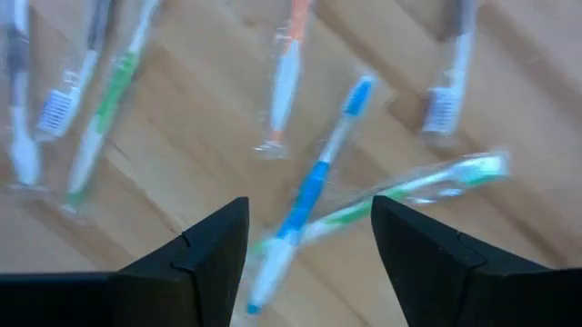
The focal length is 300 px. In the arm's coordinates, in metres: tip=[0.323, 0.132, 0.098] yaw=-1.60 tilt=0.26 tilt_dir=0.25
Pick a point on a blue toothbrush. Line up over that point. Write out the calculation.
Blue toothbrush: at (313, 185)
Spot straight below the gripper: (315, 172)
Gap right in the image: about -0.001 m
Gap up in the image: about -0.009 m
Image right, in the arm's axes = (cos(yaw), sin(yaw)) = (cos(-1.60), sin(-1.60)) = (-0.029, -1.000)
Image up, in the arm's axes = (-sin(yaw), cos(yaw)) = (1.000, -0.029)
Move = gap right * image right + gap up * image up = -0.001 * (-0.029, -1.000) + (-0.009) * (1.000, -0.029) = (-0.009, 0.001) m
Target = tip + move = (0.323, 0.132) + (-0.009, 0.001) = (0.314, 0.133) m
Distance to move = sqrt((-0.009)^2 + 0.001^2) = 0.009 m
Lined up before the move (within 0.02 m)? 0.009 < 0.02, so yes
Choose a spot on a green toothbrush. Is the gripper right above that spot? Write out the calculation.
Green toothbrush: at (410, 185)
Spot straight below the gripper: (315, 172)
Gap right in the image: about 0.067 m
Gap up in the image: about -0.009 m
Image right, in the arm's axes = (cos(yaw), sin(yaw)) = (cos(-1.60), sin(-1.60)) = (-0.029, -1.000)
Image up, in the arm's axes = (-sin(yaw), cos(yaw)) = (1.000, -0.029)
Move = gap right * image right + gap up * image up = 0.067 * (-0.029, -1.000) + (-0.009) * (1.000, -0.029) = (-0.011, -0.067) m
Target = tip + move = (0.323, 0.132) + (-0.011, -0.067) = (0.312, 0.065) m
Distance to move = sqrt((-0.011)^2 + (-0.067)^2) = 0.068 m
Lined up (within 0.02 m)? 0.068 >= 0.02, so no
